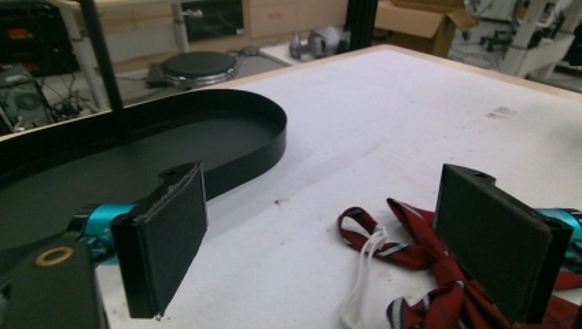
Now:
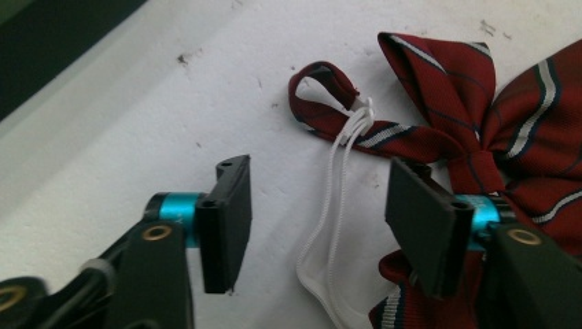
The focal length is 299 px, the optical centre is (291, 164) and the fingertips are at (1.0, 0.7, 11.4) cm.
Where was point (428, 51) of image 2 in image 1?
[414, 210]
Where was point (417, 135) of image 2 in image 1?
[411, 249]
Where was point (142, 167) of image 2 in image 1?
[247, 251]
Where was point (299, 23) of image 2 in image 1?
[343, 194]
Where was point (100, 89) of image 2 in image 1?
[230, 210]
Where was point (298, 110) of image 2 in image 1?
[342, 232]
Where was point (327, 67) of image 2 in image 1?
[359, 210]
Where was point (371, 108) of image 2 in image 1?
[384, 231]
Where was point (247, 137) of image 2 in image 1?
[311, 244]
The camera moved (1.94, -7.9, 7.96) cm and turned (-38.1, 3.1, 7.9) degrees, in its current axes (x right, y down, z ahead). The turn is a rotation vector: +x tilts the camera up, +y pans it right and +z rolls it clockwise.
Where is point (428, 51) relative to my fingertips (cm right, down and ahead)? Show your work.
In image 1: (414, 210)
Lens distortion: small
With the camera's turn undone = (414, 210) rotated by (38.1, -3.1, -7.9) degrees = (403, -22)
Parallax in y = -22 - 51 = -73 px
Pixels from centre = -22 - 164 = -186 px
Depth = (focal length * move down - pixels from centre * move ahead) / parallax = (299 * (-7.9) - (-186) * 7.96) / (-73) = (-2362.1 - (-1480.56)) / (-73) = -881.54 / (-73) = 12.1 cm
Right of the camera = (x - centre x) * depth / focal length = (428 - 291) * 12.1 / 299 = 5.5 cm
Down from the camera = (y - centre y) * depth / focal length = (51 - 164) * 12.1 / 299 = -4.6 cm
From the fingertips = (right, down, depth) - fingertips = (5.5, -4.6, 12.1) - (1.0, 0.7, 11.4) = (4.5, -5.3, 0.7) cm
Between the fingers? no
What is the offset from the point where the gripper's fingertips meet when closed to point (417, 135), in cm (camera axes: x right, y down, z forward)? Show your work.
In image 1: (411, 249)
Lens distortion: small
With the camera's turn undone = (411, 249) rotated by (38.1, -3.1, -7.9) degrees = (395, 25)
Parallax in y = 25 - 135 = -110 px
Pixels from centre = 25 - 164 = -139 px
Depth = (focal length * move down - pixels from centre * move ahead) / parallax = (299 * (-7.9) - (-139) * 7.96) / (-110) = (-2362.1 - (-1106.44)) / (-110) = -1255.66 / (-110) = 11.4 cm
Right of the camera = (x - centre x) * depth / focal length = (417 - 291) * 11.4 / 299 = 4.8 cm
Down from the camera = (y - centre y) * depth / focal length = (135 - 164) * 11.4 / 299 = -1.1 cm
From the fingertips = (right, down, depth) - fingertips = (4.8, -1.1, 11.4) - (1.0, 0.7, 11.4) = (3.8, -1.8, 0.0) cm
Between the fingers? maybe
